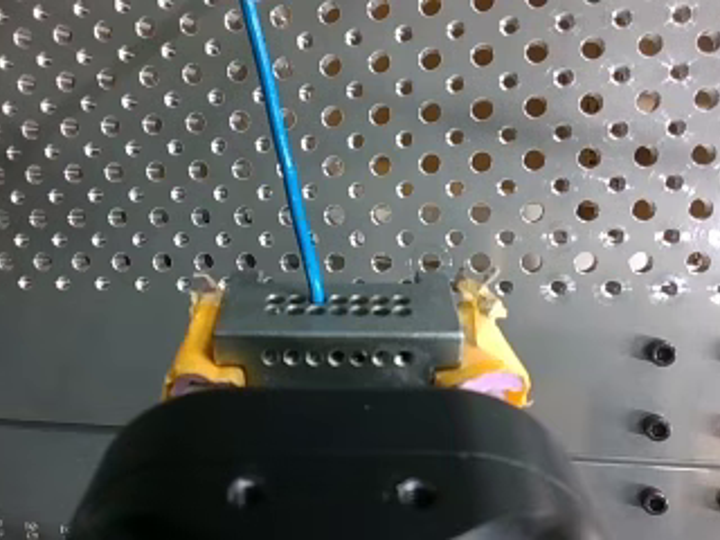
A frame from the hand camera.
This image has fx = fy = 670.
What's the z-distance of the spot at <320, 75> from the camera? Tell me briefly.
Looks like 27.6cm.
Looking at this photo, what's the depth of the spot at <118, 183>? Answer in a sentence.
That's 29.9cm.
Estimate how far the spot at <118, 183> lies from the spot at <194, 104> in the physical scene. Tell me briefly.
Best guess: 5.1cm.
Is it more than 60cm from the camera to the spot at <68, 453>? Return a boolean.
false
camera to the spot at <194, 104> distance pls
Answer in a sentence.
I'd estimate 28.7cm.
